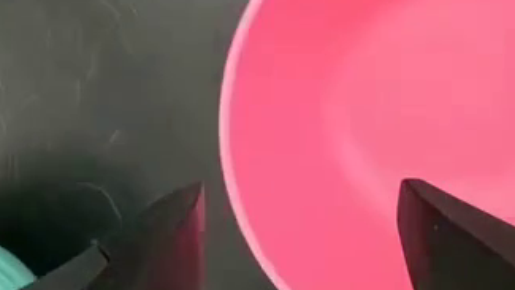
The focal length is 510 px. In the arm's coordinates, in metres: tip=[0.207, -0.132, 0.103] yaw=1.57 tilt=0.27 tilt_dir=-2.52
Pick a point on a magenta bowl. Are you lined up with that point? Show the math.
Magenta bowl: pixel (485, 78)
Going straight down, the gripper lands at: (314, 135)
Error right in the picture ≈ 0.063 m
Error up in the picture ≈ 0.019 m
Picture right, in the arm's axes = (cos(yaw), sin(yaw)) = (cos(1.57), sin(1.57)) = (0.001, 1.000)
Picture up, in the arm's axes = (-sin(yaw), cos(yaw)) = (-1.000, 0.001)
Move = error right × picture right + error up × picture up = 0.063 × (0.001, 1.000) + 0.019 × (-1.000, 0.001) = (-0.019, 0.063) m
Goal = tip + move = (0.207, -0.132) + (-0.019, 0.063) = (0.188, -0.069) m
Distance to move = √((-0.019)² + 0.063²) = 0.066 m
Lined up (within 0.02 m)? 0.066 ≥ 0.02, so no
